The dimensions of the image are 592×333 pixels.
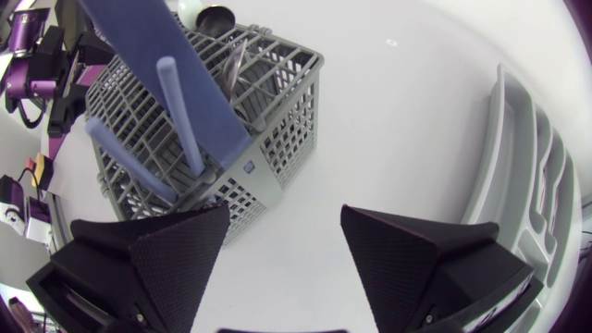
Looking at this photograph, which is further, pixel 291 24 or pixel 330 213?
pixel 291 24

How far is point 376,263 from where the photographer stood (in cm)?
7.1

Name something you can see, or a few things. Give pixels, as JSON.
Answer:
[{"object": "pale drawer organizer", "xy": [531, 176]}, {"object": "handle", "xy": [158, 46]}]

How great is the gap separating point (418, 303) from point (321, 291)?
0.14 meters

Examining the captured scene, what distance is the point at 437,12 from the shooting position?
33.0cm

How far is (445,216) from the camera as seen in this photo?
0.17 metres

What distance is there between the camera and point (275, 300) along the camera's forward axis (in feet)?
0.53

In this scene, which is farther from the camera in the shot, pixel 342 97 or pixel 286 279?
pixel 342 97

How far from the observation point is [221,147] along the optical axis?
9.8 centimetres

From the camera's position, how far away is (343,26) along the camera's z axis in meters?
0.31

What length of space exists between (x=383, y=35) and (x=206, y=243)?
378 millimetres

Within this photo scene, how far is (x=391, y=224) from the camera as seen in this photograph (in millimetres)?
62

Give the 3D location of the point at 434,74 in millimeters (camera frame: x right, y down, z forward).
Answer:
(224, -124, 246)

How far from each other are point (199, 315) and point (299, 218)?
15.3 cm

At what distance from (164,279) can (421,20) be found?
20.80 inches

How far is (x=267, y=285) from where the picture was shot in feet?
0.56

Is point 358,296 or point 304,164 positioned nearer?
point 358,296

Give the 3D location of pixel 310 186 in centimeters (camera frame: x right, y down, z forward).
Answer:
(2.2, 3.0, 20.4)
